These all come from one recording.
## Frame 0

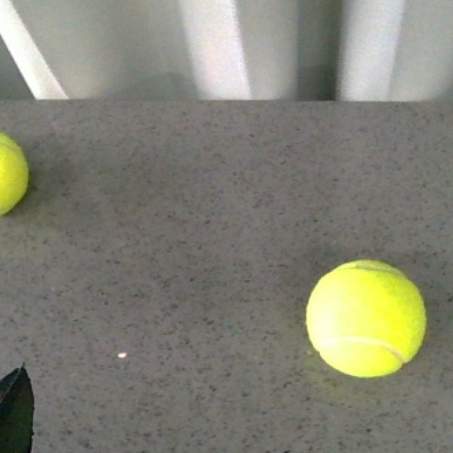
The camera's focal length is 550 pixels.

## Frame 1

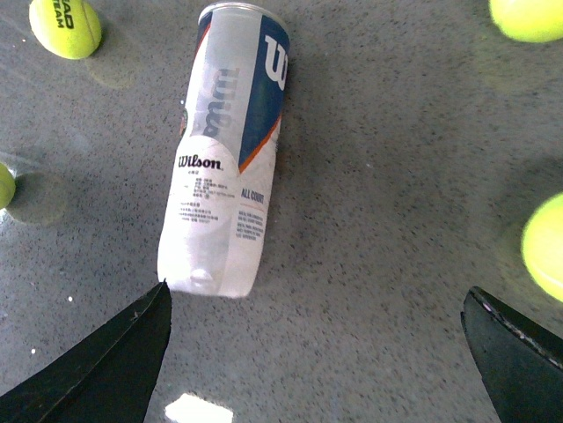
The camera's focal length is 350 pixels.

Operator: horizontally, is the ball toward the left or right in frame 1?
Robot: Left.
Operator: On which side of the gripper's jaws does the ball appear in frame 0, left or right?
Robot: Right.
